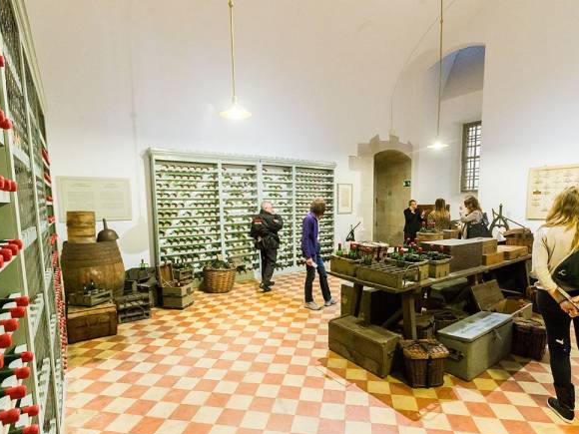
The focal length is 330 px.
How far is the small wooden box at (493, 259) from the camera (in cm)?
424.6
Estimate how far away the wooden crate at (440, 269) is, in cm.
347.3
